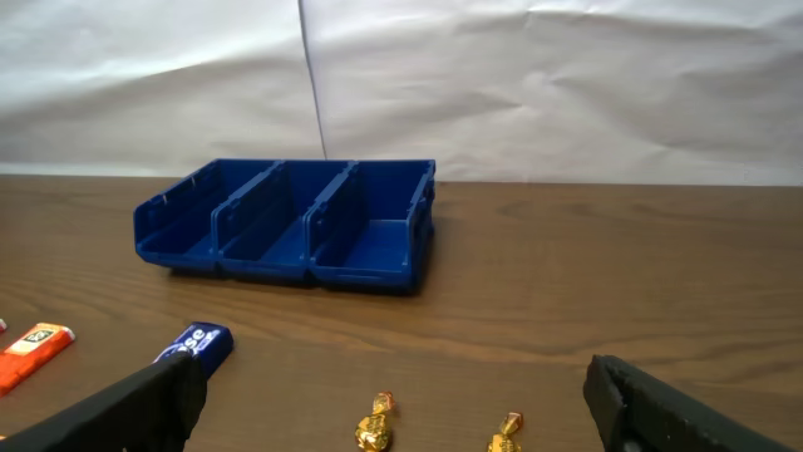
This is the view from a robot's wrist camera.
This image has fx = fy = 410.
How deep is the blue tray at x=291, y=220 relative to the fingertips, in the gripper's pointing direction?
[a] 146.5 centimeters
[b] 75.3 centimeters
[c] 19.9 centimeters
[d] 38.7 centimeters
d
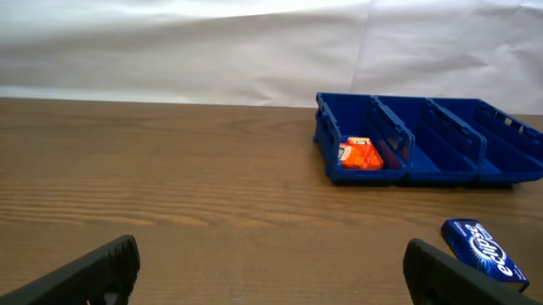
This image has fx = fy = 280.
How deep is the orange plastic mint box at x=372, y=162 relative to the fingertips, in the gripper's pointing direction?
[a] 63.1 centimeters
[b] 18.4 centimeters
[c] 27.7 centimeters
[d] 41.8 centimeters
c
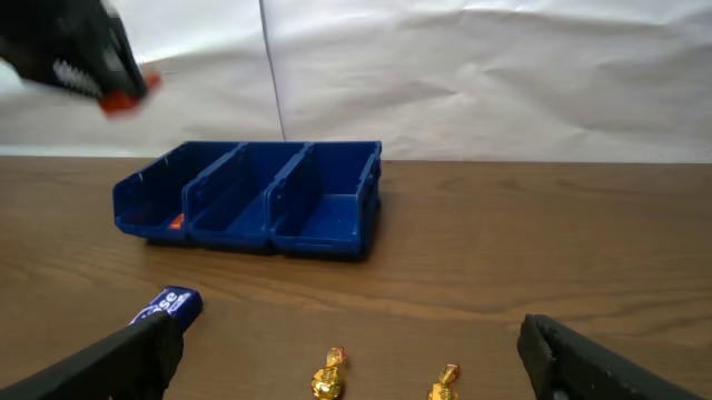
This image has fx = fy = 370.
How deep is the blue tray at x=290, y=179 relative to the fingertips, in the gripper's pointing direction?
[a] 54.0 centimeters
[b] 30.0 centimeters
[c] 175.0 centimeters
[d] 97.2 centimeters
b
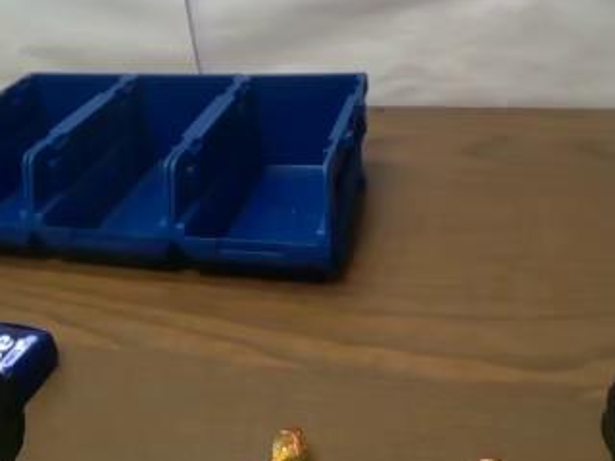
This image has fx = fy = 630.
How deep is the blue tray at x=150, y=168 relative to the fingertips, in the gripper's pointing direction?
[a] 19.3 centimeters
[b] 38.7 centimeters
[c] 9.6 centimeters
b
